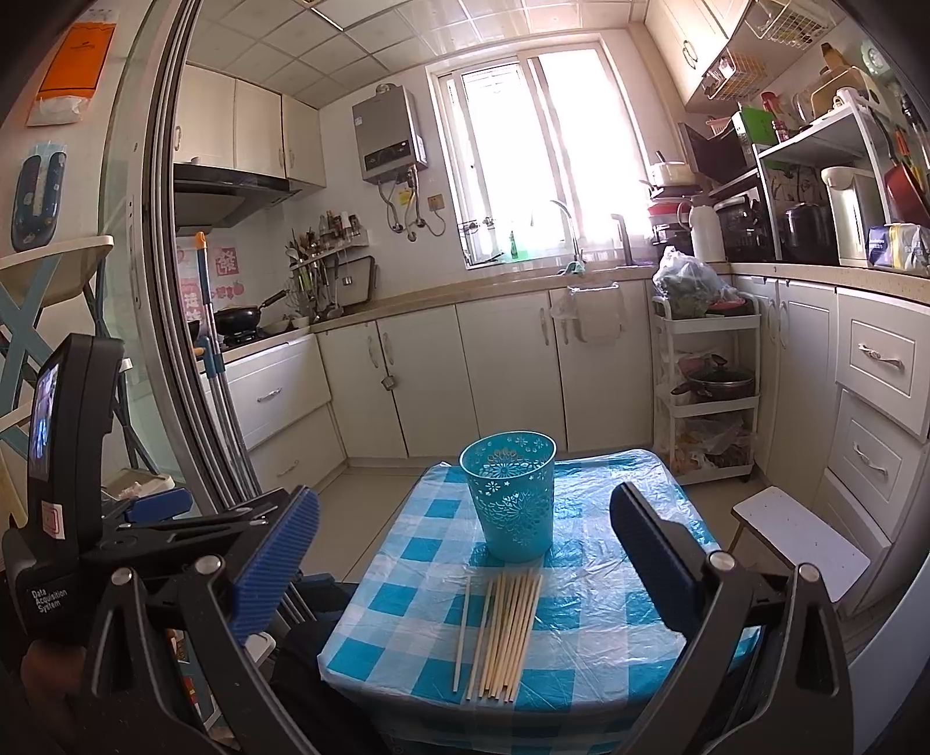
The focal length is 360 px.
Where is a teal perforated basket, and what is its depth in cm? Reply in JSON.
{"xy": [528, 486], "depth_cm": 41.9}
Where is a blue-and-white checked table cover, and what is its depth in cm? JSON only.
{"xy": [602, 651], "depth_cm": 28.5}
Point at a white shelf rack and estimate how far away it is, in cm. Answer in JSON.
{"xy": [666, 329], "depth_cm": 97.2}
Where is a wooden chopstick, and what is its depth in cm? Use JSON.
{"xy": [469, 575], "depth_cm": 45.9}
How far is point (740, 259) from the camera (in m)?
1.045
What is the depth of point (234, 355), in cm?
113.1
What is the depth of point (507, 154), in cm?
165.2
